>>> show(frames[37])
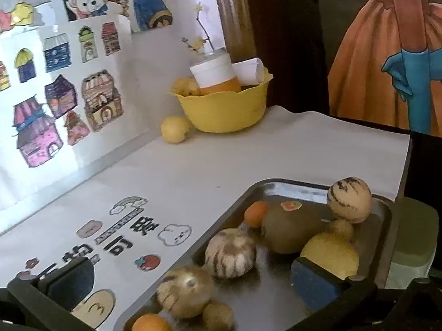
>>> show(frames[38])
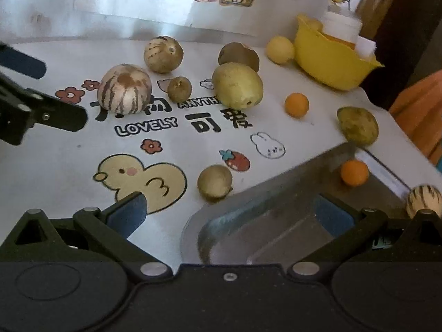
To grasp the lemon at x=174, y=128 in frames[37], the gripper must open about 6 centimeters.
